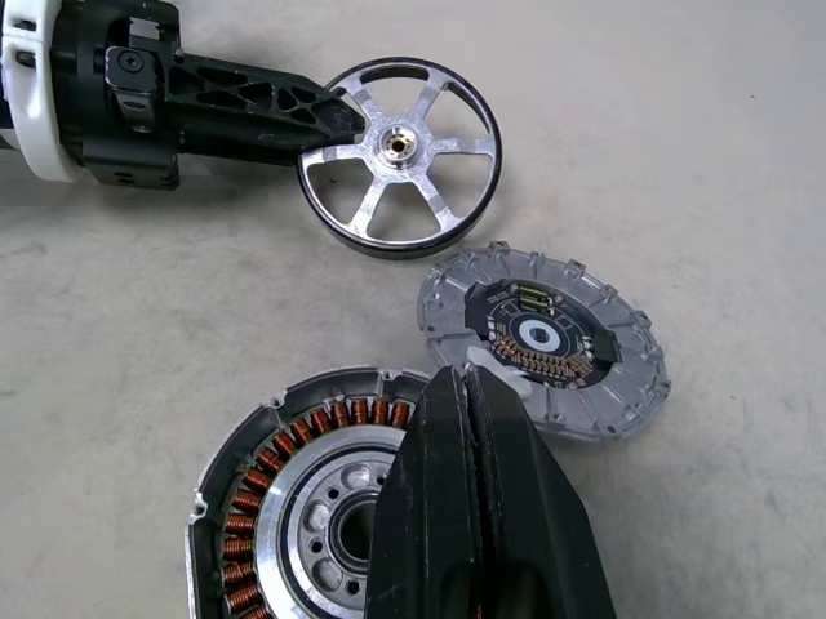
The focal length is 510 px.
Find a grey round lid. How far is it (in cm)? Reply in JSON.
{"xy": [529, 316], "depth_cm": 17.3}
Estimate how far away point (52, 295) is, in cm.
16.9
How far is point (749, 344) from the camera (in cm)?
18.8
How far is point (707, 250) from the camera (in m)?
0.213
